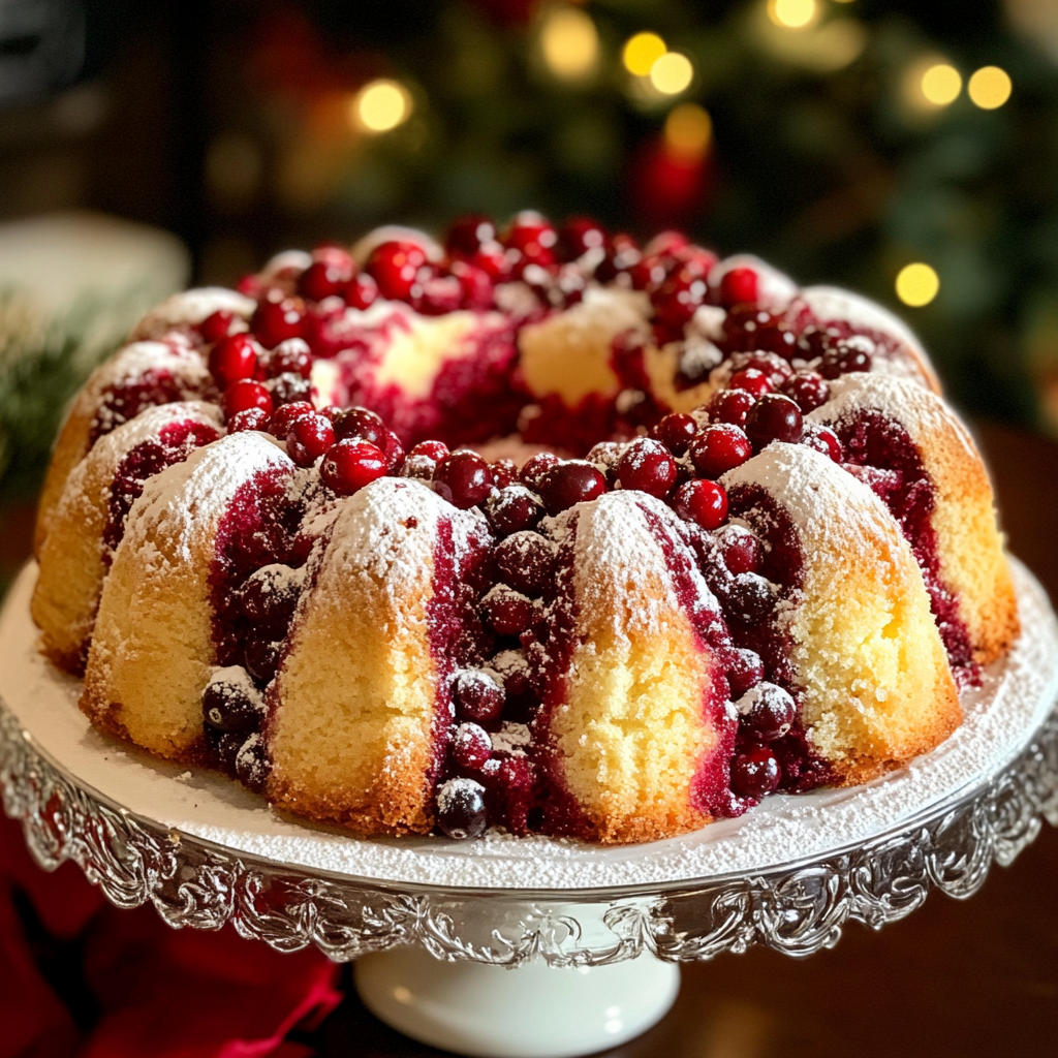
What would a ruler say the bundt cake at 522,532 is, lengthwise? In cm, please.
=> 23.7 cm
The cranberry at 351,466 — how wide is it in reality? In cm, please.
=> 1.7 cm
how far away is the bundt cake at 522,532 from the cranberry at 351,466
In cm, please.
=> 4.5 cm
